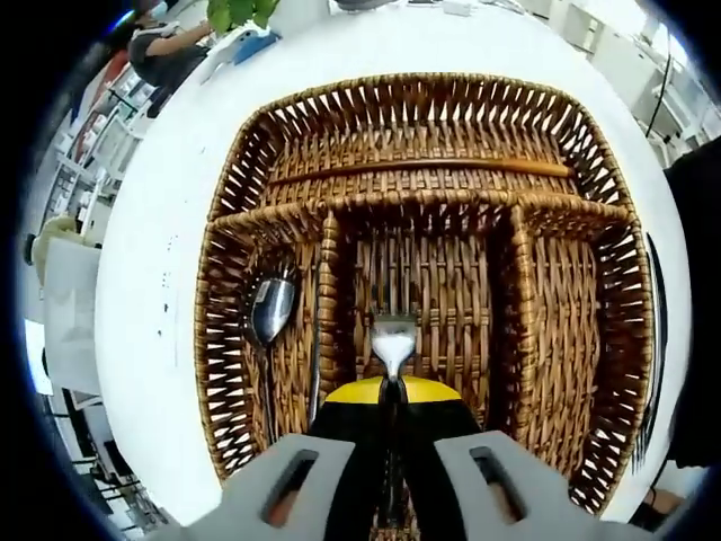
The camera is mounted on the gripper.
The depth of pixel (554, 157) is 0.130 metres.
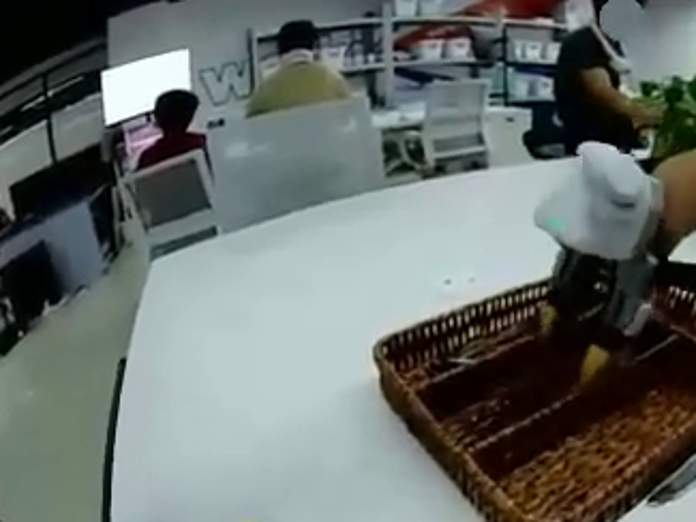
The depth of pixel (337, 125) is 1.205 metres.
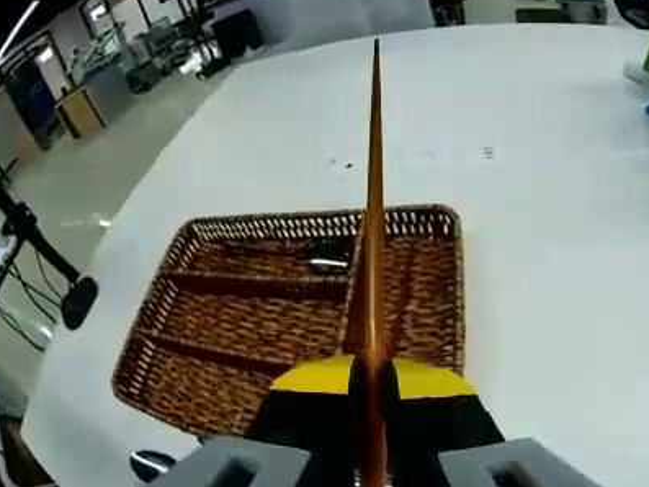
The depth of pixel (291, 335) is 0.346 metres.
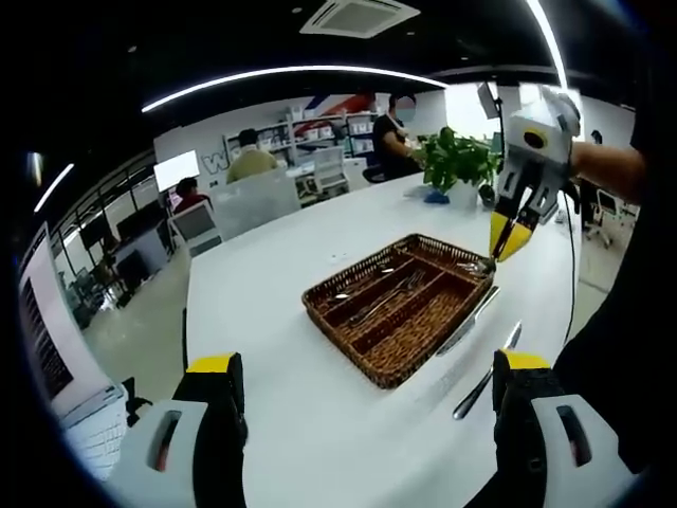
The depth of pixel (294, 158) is 4.547 metres.
